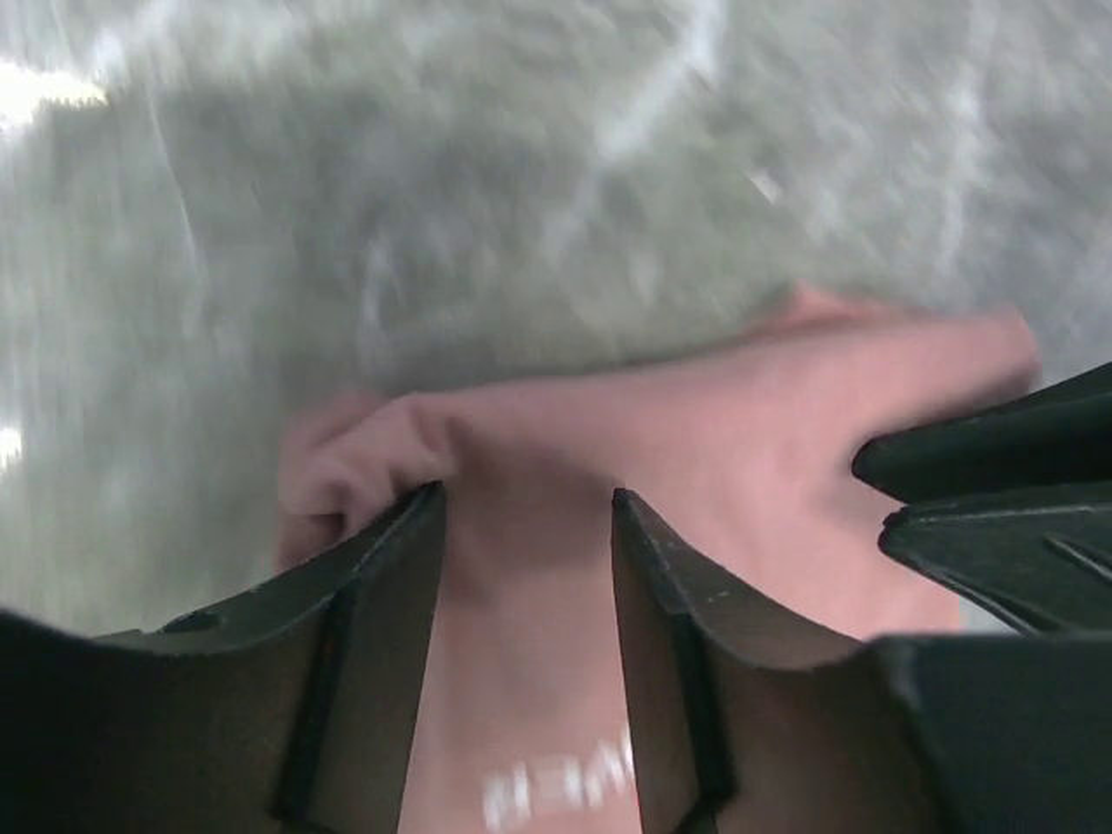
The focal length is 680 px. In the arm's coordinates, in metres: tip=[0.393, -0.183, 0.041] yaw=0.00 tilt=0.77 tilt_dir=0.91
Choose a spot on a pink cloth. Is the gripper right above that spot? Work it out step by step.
Pink cloth: at (735, 438)
Going straight down, the gripper lands at: (504, 485)
Gap right in the image ≈ 0.065 m
Gap up in the image ≈ 0.003 m
Image right, in the arm's axes = (cos(yaw), sin(yaw)) = (cos(0.00), sin(0.00)) = (1.000, 0.000)
Image up, in the arm's axes = (-sin(yaw), cos(yaw)) = (0.000, 1.000)
Move = gap right × image right + gap up × image up = 0.065 × (1.000, 0.000) + 0.003 × (0.000, 1.000) = (0.065, 0.003) m
New position = tip + move = (0.393, -0.183) + (0.065, 0.003) = (0.458, -0.180) m
Length of the move = √(0.065² + 0.003²) = 0.065 m
Lined up (within 0.02 m)? 0.065 ≥ 0.02, so no
